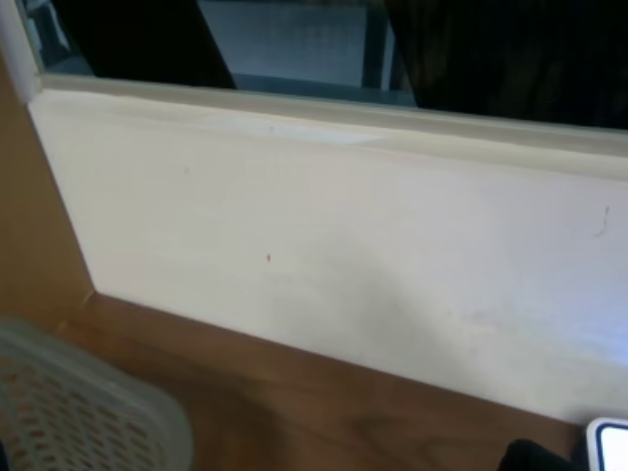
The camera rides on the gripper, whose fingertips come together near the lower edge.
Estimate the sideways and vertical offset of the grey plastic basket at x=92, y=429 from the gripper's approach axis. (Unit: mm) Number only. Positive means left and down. 154, 277
